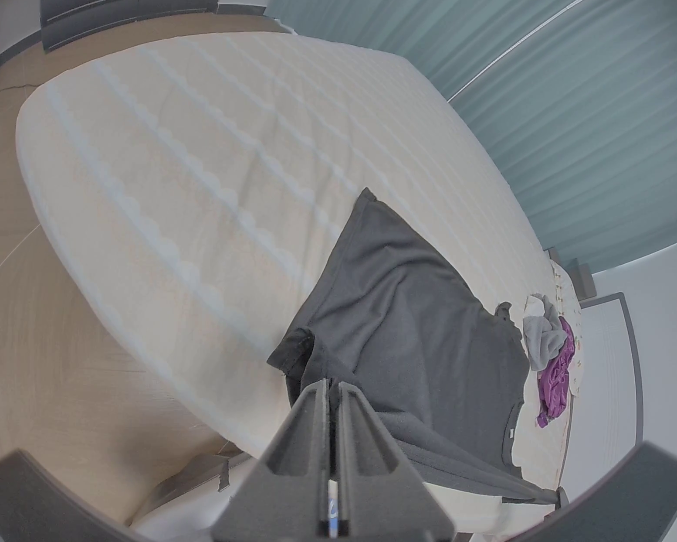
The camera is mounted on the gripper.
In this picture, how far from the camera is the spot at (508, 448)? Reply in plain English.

From where the picture was taken, the spot at (508, 448) is about 13.8 inches away.

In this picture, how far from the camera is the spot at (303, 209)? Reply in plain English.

From where the picture was taken, the spot at (303, 209) is about 10.0 inches away.

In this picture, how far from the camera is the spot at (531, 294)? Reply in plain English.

From where the picture was taken, the spot at (531, 294) is about 25.9 inches away.

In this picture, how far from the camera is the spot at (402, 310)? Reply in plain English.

From where the picture was taken, the spot at (402, 310) is about 11.1 inches away.

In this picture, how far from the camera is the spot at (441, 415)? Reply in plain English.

From where the picture was taken, the spot at (441, 415) is about 10.4 inches away.

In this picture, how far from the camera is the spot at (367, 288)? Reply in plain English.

From where the picture was taken, the spot at (367, 288) is about 10.3 inches away.

